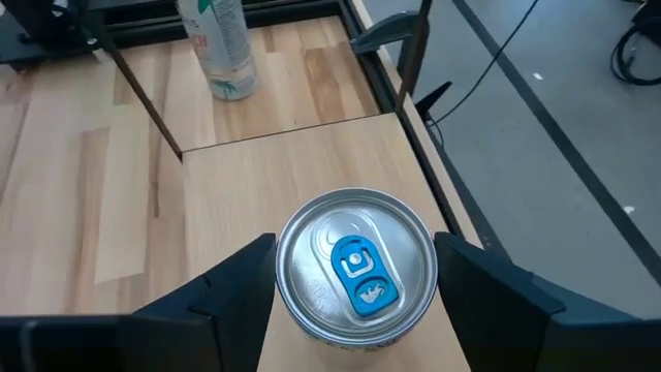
What's the range from the camera to the blue-and-silver can at (356, 273)?
11 cm.

